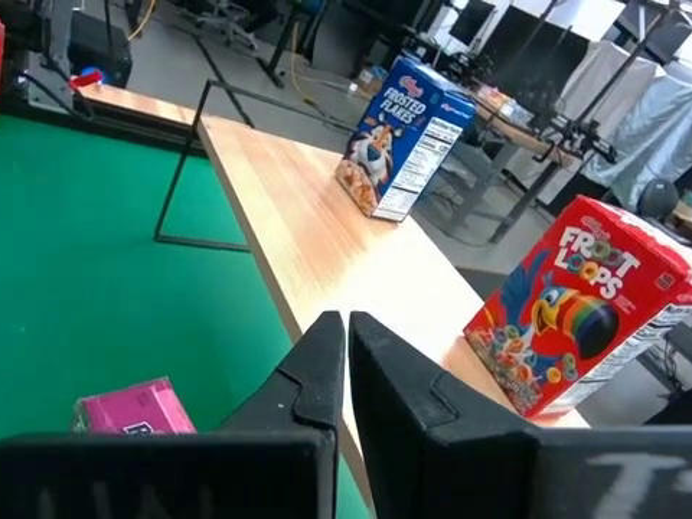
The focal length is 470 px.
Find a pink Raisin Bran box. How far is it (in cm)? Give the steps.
Pixel: (142, 410)
Edge pixels: (74, 409), (181, 405)
Apparent span = sqrt((181 - 74)**2 + (409 - 405)**2) = 107 px
Actual span ~ 4.4 cm
Depth = focal length * actual span / apparent span = 470 * 4.4 / 107 = 19.3 cm
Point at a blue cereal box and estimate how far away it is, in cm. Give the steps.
Pixel: (420, 113)
Edge pixels: (356, 202), (443, 78)
Apparent span = sqrt((443 - 356)**2 + (202 - 78)**2) = 151 px
Actual span ~ 12.4 cm
Depth = focal length * actual span / apparent span = 470 * 12.4 / 151 = 38.6 cm
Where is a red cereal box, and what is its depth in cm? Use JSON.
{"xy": [609, 283], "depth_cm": 24.9}
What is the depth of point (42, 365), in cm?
32.9
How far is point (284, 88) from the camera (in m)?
4.06
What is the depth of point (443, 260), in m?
0.41
